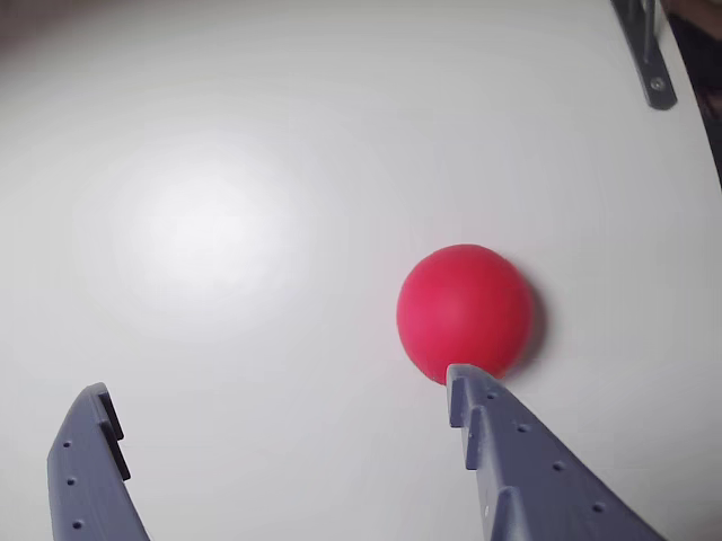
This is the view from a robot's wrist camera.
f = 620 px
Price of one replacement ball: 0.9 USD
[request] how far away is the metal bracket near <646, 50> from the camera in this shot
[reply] 12.0 inches
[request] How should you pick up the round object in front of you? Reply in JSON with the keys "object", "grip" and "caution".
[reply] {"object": "red ball", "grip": "move so the ball is centred between both fingers, then close gently on its sides", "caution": "it may roll if one finger nudges it first"}
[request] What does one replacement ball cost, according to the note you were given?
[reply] One replacement ball costs 0.9 USD.
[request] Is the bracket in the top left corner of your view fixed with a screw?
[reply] The bracket is actually in the top right corner, and it does have what looks like a screw in it.
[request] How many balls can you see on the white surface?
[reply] Just one
